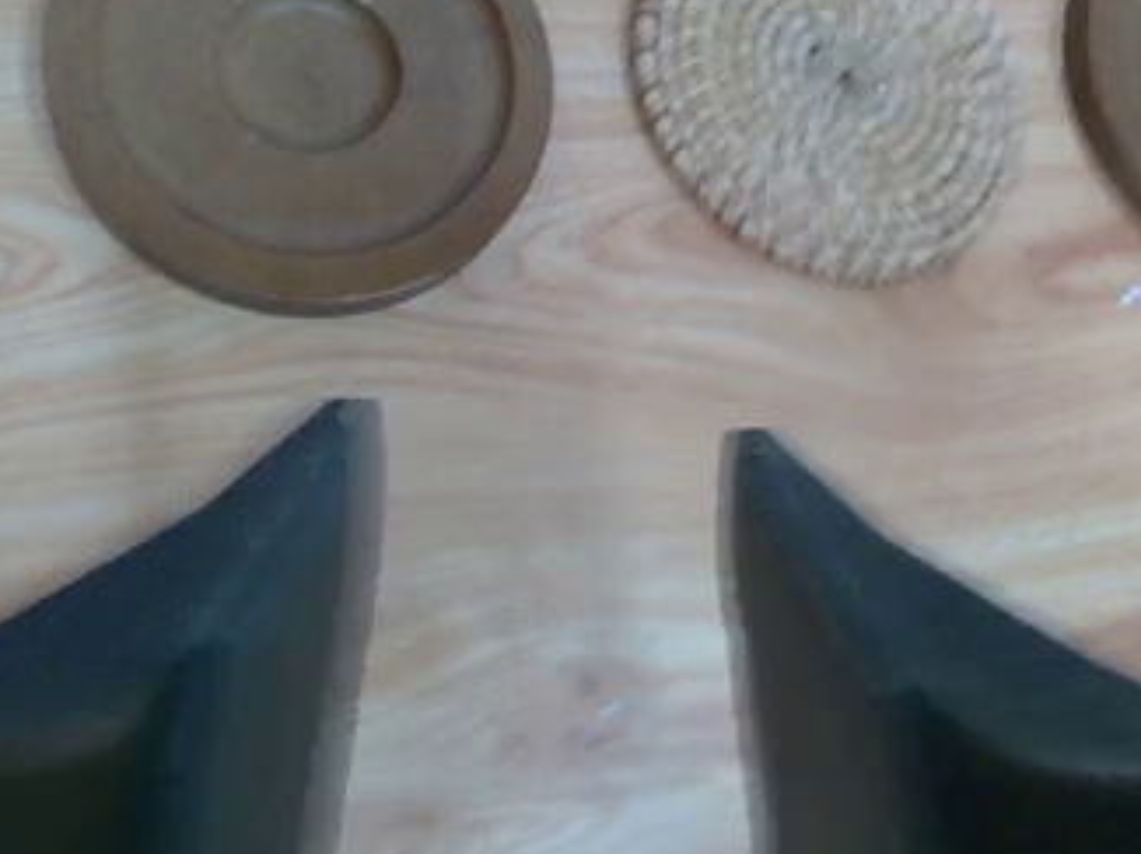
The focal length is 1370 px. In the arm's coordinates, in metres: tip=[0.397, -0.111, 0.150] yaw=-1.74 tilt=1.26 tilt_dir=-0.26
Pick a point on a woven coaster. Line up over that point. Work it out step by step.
Woven coaster: pixel (824, 82)
Where the gripper would land: (365, 605)
Offset right in the picture ≈ 0.103 m
Offset up in the picture ≈ 0.131 m
Picture right, in the arm's axes = (cos(yaw), sin(yaw)) = (cos(-1.74), sin(-1.74)) = (-0.168, -0.986)
Picture up, in the arm's axes = (-sin(yaw), cos(yaw)) = (0.986, -0.168)
Move = offset right × picture right + offset up × picture up = 0.103 × (-0.168, -0.986) + 0.131 × (0.986, -0.168) = (0.112, -0.124) m
Goal = tip + move = (0.397, -0.111) + (0.112, -0.124) = (0.509, -0.235) m
Distance to move = √(0.112² + (-0.124)²) = 0.167 m
Lined up already (within 0.02 m)? 0.167 ≥ 0.02, so no
